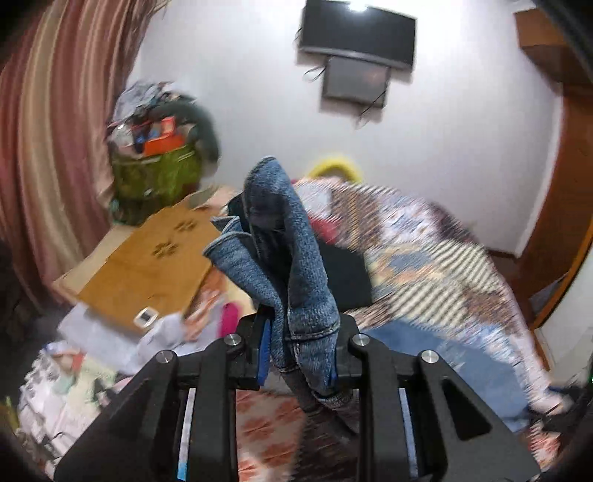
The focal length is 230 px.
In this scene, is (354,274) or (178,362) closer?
(178,362)

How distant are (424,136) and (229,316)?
158.1 cm

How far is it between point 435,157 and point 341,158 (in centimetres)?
70.6

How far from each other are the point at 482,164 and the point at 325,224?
156.6cm

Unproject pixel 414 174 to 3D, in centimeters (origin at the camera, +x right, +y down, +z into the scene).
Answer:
(84.3, -46.3, 143.7)

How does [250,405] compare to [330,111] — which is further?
[330,111]

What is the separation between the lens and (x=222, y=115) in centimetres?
138.1

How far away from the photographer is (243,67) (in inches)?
46.55

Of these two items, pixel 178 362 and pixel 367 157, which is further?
pixel 367 157

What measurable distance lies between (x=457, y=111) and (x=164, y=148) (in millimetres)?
1948

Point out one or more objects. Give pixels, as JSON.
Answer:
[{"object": "jeans", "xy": [292, 267]}]

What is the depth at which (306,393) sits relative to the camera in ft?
0.301

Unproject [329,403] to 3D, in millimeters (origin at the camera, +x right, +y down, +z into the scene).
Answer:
(14, 71, 78)

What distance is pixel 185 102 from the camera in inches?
46.57

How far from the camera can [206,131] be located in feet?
4.360

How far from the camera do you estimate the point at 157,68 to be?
1.164 metres

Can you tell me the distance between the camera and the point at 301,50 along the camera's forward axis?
1.077 metres

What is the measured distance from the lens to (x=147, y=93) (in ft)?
3.781
